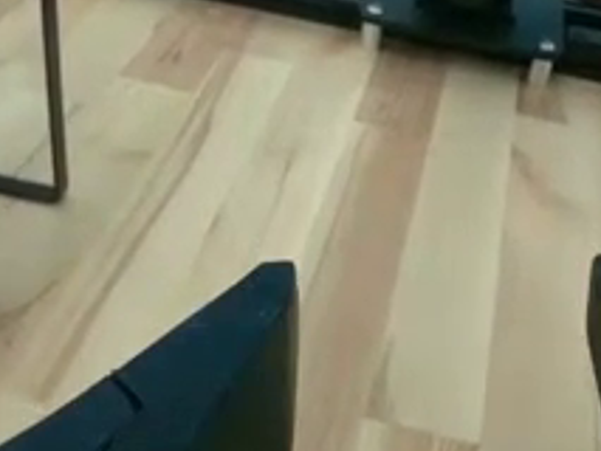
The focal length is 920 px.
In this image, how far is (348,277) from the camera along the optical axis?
0.403 meters

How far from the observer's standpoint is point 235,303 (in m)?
0.093

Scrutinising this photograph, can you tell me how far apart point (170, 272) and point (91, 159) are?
0.286 ft

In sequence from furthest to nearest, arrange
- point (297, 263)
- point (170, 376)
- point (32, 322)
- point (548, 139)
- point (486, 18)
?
point (486, 18)
point (548, 139)
point (297, 263)
point (32, 322)
point (170, 376)

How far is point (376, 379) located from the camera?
0.361 m

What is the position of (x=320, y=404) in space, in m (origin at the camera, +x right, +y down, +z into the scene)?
(0.008, 0.066, 0.349)

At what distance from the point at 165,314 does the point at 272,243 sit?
2.45 inches

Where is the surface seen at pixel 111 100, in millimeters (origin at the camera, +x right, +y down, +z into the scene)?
(-99, -67, 488)

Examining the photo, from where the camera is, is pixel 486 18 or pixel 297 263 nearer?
pixel 297 263

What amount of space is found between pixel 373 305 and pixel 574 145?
180 millimetres

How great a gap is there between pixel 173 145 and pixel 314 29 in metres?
0.152

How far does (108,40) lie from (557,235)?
278mm

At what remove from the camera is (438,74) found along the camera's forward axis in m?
0.543

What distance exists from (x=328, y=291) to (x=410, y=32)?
21.4cm

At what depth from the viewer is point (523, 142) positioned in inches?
19.50

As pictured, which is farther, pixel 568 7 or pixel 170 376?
pixel 568 7

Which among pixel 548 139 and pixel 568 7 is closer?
pixel 548 139

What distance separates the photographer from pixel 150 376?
0.077 metres

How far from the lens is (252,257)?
40.7 centimetres

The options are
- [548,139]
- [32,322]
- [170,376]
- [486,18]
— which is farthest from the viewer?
[486,18]

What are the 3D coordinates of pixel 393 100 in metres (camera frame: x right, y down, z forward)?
(0.054, -0.072, 0.516)

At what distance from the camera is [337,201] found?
44.1 centimetres

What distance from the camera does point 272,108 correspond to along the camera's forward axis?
49.6 centimetres
